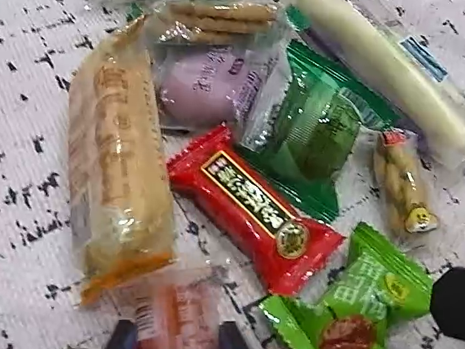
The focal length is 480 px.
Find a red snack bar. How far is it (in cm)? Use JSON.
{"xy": [286, 246], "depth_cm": 17.3}
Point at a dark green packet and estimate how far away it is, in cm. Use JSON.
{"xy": [307, 114], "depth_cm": 17.9}
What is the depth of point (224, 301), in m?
0.175
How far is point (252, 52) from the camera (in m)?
0.197
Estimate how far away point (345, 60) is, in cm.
22.4
